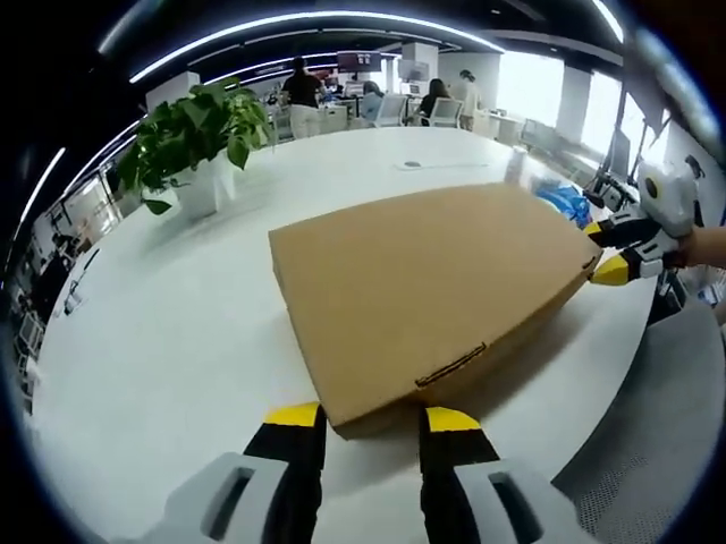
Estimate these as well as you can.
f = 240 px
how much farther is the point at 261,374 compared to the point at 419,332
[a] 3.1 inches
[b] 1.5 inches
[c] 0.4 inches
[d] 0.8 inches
a
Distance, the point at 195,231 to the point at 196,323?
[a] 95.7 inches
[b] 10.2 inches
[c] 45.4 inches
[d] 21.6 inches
b
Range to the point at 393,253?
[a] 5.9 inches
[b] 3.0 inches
a
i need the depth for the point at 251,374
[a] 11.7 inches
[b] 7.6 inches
b
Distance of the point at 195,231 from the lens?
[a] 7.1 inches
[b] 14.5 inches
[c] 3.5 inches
b
